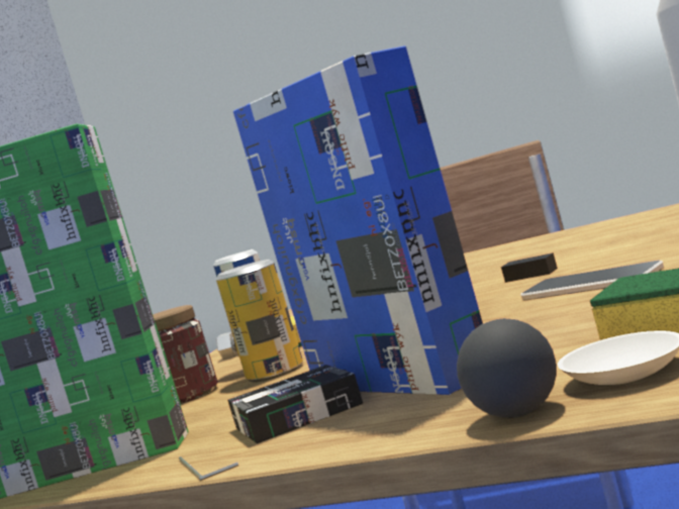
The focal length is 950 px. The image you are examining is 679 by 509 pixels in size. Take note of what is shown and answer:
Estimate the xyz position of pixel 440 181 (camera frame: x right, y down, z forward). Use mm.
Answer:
(81, -59, 757)

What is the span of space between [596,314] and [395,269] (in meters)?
0.162

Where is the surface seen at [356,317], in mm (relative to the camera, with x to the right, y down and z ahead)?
(14, 54, 811)

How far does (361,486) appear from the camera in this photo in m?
0.647

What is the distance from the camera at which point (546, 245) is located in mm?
1431

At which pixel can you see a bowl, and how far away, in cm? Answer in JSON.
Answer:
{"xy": [621, 357], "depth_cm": 68.8}

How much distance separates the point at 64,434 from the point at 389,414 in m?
0.293

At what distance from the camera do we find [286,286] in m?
0.886

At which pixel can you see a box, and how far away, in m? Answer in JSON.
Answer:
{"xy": [363, 224], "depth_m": 0.768}

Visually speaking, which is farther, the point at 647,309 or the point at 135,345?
the point at 135,345

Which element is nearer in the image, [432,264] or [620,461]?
[620,461]

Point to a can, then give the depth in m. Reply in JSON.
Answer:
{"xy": [260, 321], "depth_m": 1.004}

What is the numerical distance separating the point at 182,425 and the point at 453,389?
263 millimetres

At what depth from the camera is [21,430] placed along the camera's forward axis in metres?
0.823

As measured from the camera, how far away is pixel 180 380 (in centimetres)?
101.4

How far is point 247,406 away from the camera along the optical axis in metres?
0.781

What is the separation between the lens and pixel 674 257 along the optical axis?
1045 mm

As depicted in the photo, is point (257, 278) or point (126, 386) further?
point (257, 278)

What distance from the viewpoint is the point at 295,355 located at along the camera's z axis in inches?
40.27

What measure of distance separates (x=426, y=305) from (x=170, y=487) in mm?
239
